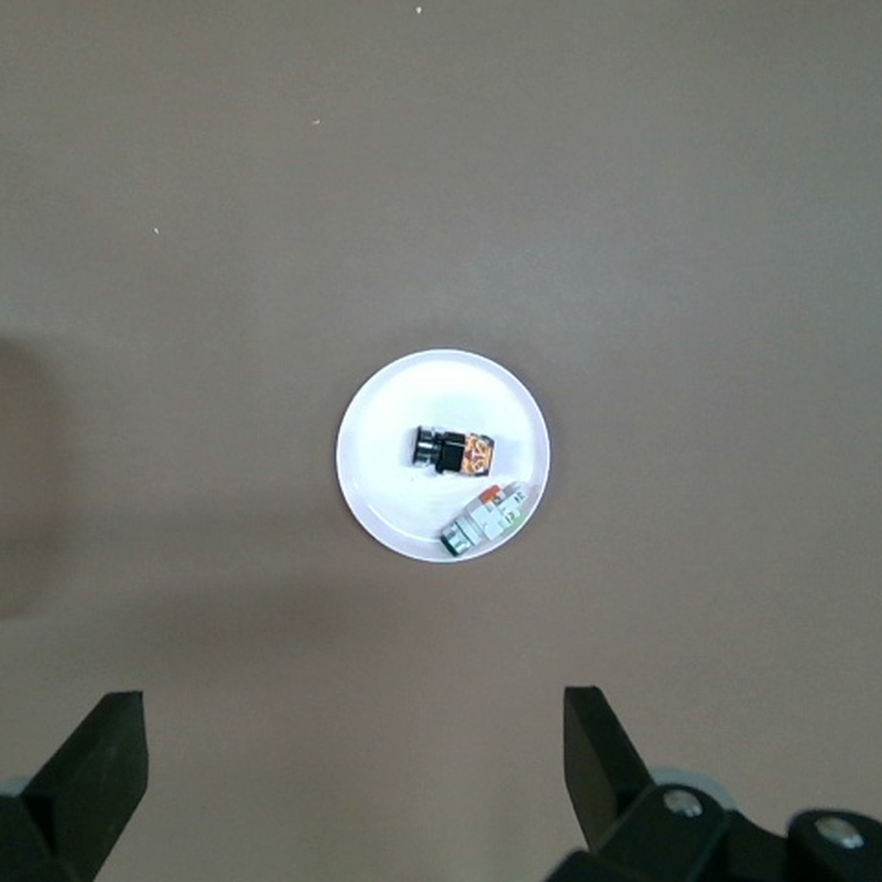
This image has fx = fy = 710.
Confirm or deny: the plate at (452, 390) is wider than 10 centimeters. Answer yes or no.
yes
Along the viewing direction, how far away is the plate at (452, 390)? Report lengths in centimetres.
62.5
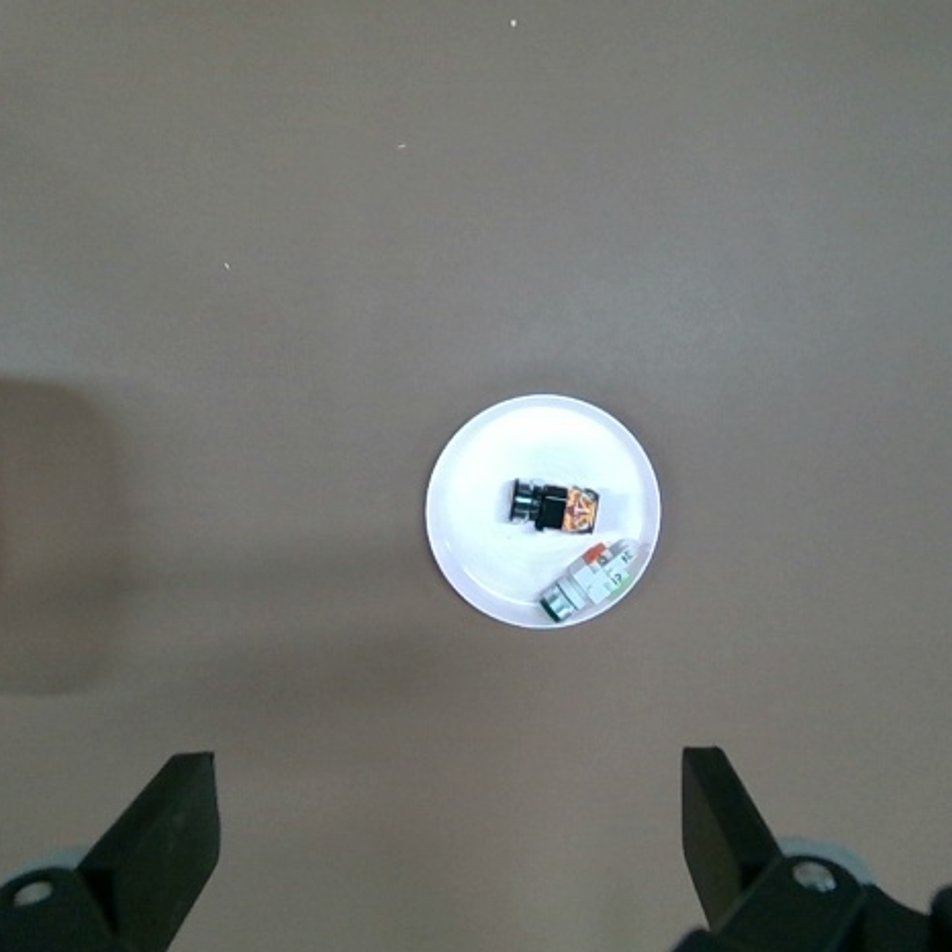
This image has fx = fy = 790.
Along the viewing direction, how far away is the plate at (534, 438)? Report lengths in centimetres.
63.1
